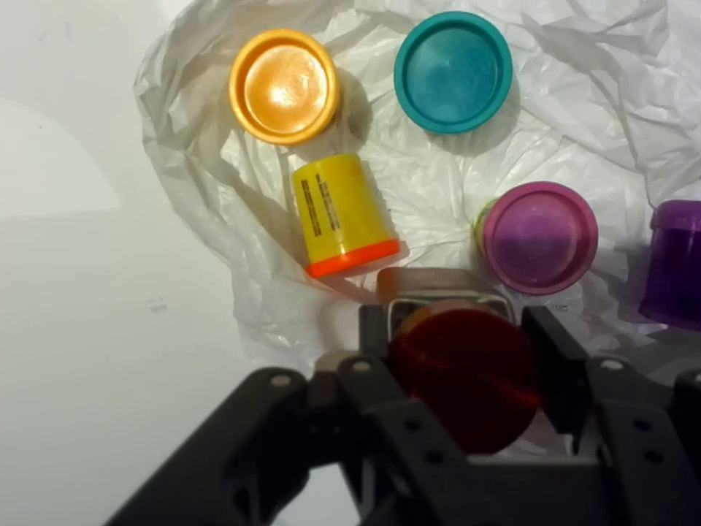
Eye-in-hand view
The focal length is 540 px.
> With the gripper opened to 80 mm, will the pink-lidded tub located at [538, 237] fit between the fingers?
Yes.
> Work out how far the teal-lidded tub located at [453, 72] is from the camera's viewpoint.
235 mm.
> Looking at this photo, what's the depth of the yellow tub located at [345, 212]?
262 mm.
